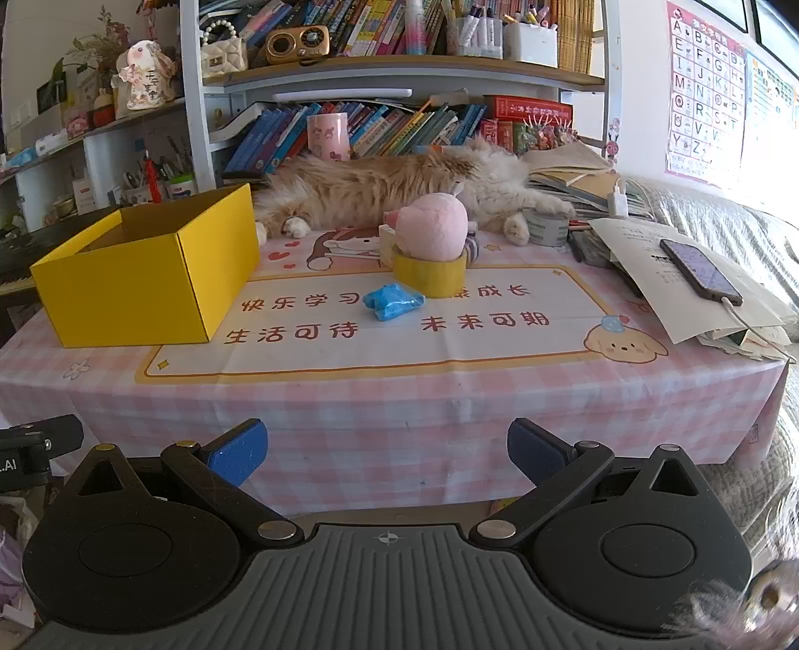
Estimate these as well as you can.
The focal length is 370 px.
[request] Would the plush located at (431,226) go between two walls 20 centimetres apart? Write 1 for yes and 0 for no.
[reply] 1
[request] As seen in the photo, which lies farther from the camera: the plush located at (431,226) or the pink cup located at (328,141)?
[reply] The pink cup
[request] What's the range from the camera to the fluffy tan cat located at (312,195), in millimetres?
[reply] Roughly 593 millimetres
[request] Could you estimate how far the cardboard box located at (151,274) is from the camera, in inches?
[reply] Roughly 11.7 inches
